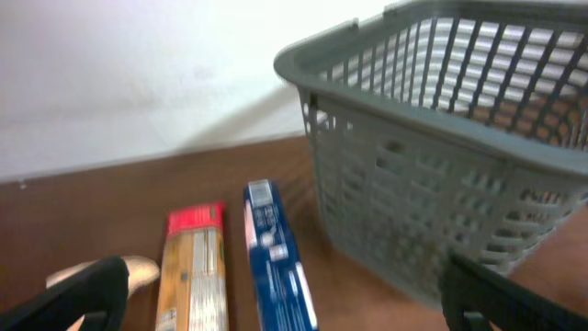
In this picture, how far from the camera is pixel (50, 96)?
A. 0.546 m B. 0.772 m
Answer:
A. 0.546 m
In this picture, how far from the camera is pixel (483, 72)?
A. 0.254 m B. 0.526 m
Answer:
B. 0.526 m
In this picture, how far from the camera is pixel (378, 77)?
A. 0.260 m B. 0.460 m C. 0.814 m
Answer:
B. 0.460 m
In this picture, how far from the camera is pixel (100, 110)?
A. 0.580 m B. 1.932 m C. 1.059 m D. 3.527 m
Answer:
A. 0.580 m
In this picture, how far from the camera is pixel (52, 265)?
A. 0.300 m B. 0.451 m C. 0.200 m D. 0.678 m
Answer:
B. 0.451 m
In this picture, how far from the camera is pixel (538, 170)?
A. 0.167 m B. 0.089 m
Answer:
A. 0.167 m
